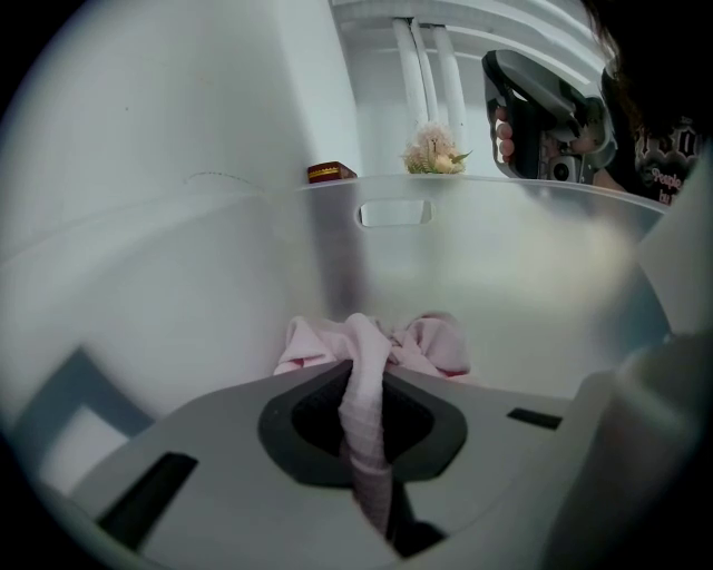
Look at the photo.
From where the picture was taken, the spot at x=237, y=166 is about 10.9 centimetres away.
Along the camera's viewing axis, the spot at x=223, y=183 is 9.9 centimetres out.
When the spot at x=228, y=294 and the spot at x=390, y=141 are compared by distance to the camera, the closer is the spot at x=228, y=294.
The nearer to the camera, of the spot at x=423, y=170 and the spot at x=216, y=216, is the spot at x=216, y=216.
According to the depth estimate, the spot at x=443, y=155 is 23.9 centimetres from the camera.
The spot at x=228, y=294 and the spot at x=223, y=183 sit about 8.8 centimetres from each other.
